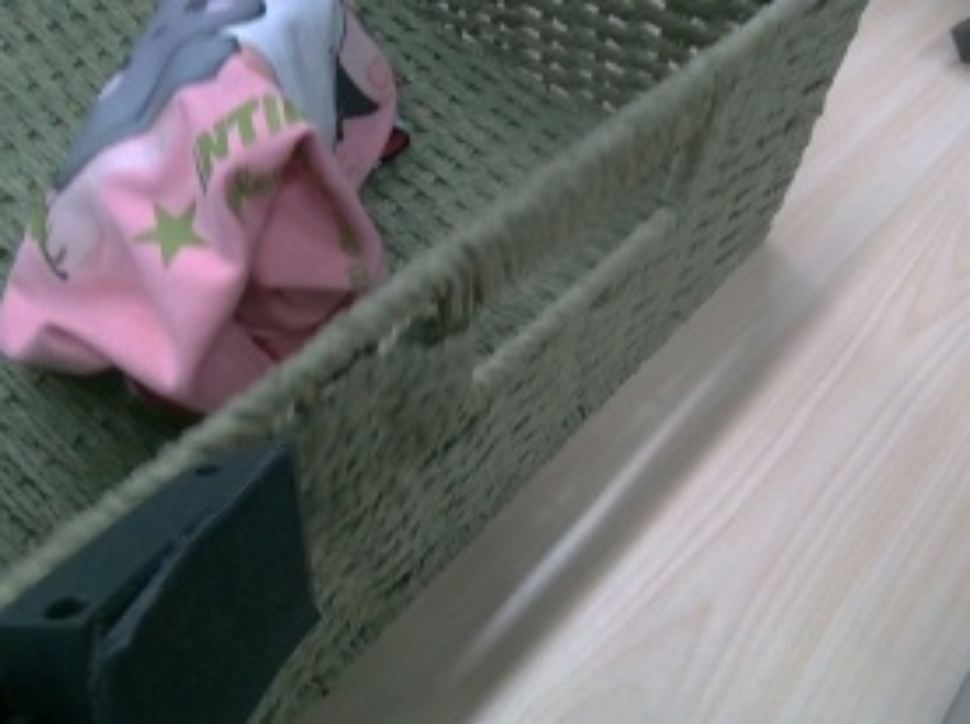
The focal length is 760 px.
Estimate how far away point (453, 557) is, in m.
0.222
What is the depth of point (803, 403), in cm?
26.6
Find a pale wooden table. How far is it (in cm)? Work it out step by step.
Position in the image: (810, 456)
Opposite edges: (630, 389), (966, 670)
Size in pixels = √((966 - 630)² + (670 - 389)²) = 438 px
True size ≈ 13.4 cm
Depth = focal length · true size / size in pixels = 760 · 13.4 / 438 = 23.3 cm
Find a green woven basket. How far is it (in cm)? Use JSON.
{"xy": [569, 299], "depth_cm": 18.3}
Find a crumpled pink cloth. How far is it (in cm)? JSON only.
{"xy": [208, 211], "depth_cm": 17.0}
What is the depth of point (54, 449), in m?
0.223
